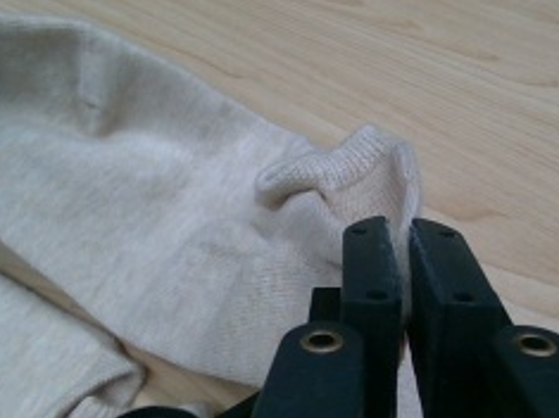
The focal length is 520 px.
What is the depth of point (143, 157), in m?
0.160
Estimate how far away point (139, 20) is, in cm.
26.6
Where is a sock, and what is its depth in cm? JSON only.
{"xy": [170, 203], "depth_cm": 15.1}
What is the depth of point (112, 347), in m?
0.146
